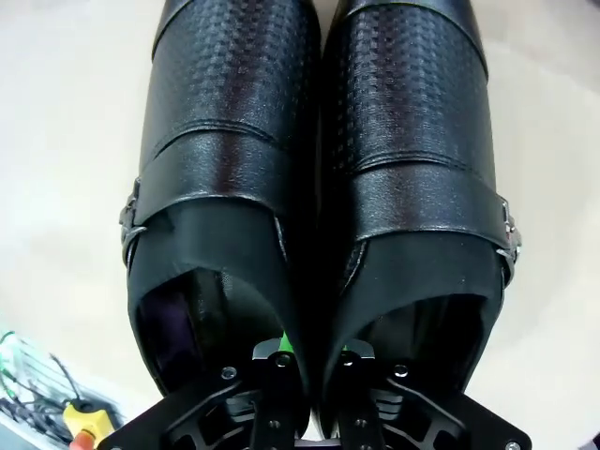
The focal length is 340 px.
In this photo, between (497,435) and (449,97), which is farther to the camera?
(449,97)

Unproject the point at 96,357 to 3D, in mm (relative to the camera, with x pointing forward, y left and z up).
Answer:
(260, 190, -117)

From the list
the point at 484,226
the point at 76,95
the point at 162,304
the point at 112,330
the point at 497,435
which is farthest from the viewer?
the point at 112,330

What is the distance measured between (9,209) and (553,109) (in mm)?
453

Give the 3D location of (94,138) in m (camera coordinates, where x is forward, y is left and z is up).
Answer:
(0.209, 0.151, 0.068)

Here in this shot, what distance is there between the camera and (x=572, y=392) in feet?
0.739

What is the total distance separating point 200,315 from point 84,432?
19.98 inches

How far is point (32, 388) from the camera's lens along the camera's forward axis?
1.530ft

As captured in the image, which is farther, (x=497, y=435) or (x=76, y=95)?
(x=76, y=95)

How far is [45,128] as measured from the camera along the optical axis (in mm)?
211

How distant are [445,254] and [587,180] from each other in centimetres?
19.9

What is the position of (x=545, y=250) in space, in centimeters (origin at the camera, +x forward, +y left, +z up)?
(19.8, -17.4, -1.4)

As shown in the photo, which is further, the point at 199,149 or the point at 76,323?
the point at 76,323

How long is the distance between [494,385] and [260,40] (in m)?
0.289

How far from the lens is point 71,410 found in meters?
0.419

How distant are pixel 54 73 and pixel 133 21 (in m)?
0.084

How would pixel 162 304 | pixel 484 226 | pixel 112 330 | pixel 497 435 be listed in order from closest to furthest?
pixel 497 435 < pixel 484 226 < pixel 162 304 < pixel 112 330

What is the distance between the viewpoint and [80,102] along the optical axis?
204 millimetres

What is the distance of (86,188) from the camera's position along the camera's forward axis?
22.0 centimetres

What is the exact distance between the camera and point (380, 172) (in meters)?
0.099

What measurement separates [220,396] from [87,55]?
24.8 cm

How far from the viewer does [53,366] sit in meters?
0.457

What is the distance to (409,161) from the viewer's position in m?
0.097
